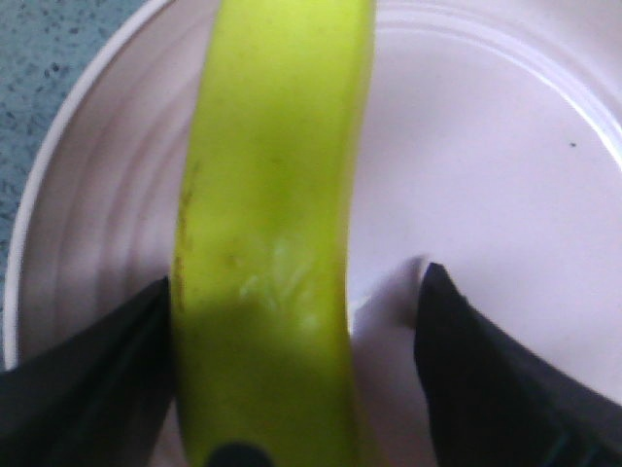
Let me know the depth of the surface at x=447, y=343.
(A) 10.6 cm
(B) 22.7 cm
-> (A) 10.6 cm
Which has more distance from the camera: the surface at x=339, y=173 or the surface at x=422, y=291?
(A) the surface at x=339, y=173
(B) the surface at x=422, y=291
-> (B) the surface at x=422, y=291
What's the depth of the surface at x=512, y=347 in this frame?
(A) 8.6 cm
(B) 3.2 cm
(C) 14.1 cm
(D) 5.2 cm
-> (A) 8.6 cm
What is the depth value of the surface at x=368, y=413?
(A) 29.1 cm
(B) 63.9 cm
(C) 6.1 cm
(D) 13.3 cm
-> (D) 13.3 cm
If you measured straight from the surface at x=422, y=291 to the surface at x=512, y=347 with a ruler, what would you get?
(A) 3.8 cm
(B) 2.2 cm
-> (A) 3.8 cm
